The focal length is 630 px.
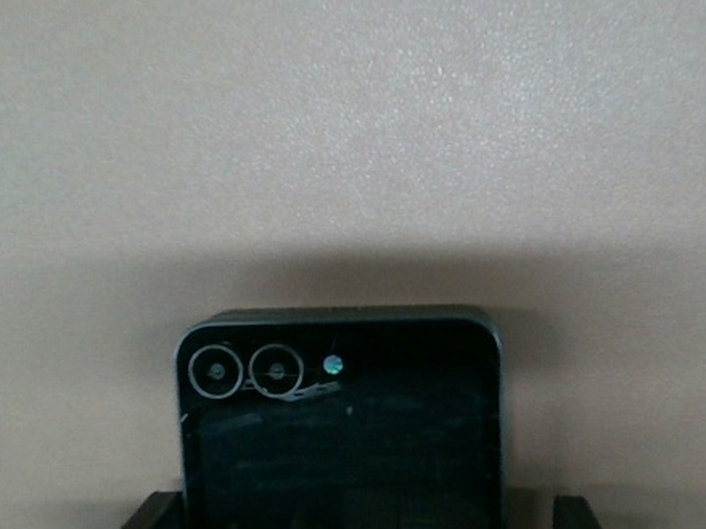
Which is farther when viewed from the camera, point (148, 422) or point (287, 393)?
point (148, 422)

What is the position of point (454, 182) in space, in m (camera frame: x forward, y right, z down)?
(0.139, 0.023, -0.018)

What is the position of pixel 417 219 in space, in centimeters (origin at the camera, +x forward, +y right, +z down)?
(14.1, 1.5, -1.0)

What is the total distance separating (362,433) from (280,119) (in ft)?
0.23

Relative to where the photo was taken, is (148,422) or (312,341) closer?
(312,341)

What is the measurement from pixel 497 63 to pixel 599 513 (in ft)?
0.35

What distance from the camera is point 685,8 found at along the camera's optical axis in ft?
0.42

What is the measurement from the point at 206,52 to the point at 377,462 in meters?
0.10

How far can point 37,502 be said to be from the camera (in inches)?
6.29

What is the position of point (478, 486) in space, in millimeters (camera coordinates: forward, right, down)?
(126, 26, 46)

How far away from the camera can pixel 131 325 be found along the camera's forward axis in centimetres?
15.2

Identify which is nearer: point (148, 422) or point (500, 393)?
point (500, 393)

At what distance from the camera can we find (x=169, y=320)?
151 mm

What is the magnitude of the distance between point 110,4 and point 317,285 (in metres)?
0.08

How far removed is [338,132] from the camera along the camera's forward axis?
0.14 meters

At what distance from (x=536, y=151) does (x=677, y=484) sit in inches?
3.35

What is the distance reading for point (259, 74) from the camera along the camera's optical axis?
0.14 metres

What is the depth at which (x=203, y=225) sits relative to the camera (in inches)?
5.82

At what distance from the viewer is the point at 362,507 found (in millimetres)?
130

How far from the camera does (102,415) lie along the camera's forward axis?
0.510 ft

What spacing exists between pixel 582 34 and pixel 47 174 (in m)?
0.13
